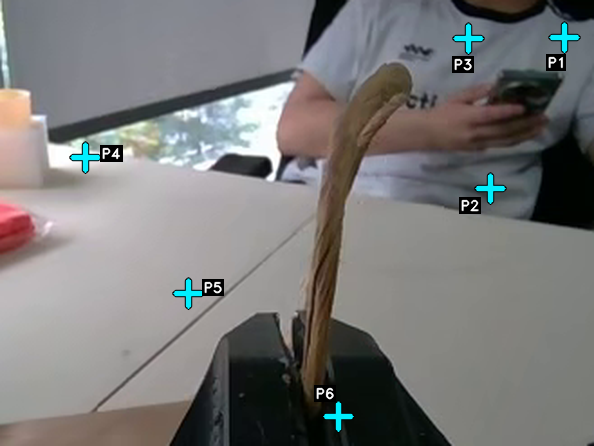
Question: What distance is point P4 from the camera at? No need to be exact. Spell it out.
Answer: eighty centimetres

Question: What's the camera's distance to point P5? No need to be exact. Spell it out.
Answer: forty-nine centimetres

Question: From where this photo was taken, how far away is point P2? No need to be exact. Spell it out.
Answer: one hundred five centimetres

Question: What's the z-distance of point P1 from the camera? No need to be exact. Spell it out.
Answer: one hundred ten centimetres

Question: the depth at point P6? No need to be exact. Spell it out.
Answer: seven centimetres

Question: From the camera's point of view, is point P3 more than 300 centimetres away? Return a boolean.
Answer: false

